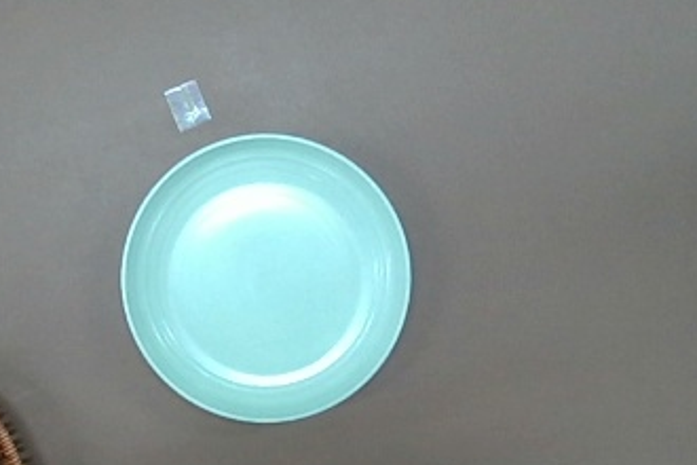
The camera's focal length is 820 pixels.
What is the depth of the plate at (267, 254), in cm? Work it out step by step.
Actual size ≈ 19.6 cm
Edges: (138, 342), (395, 213)
Size in the image = √((395 − 138)² + (342 − 213)²) = 288 px
Distance from the camera = focal length × actual size ÷ size in the image = 820 × 19.6 ÷ 288 = 55.8 cm
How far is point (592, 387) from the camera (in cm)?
58.9
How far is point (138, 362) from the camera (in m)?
0.592
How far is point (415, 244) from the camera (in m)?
0.580
